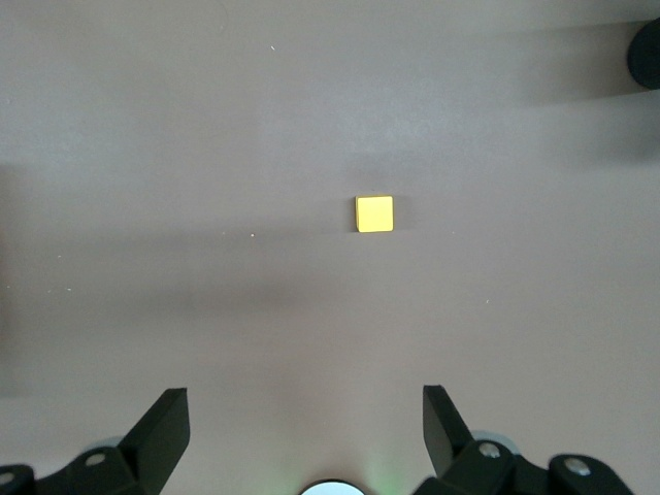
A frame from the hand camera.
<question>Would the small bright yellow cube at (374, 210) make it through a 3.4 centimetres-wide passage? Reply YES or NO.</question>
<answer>NO.</answer>
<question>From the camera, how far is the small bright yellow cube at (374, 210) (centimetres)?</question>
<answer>57.0 centimetres.</answer>
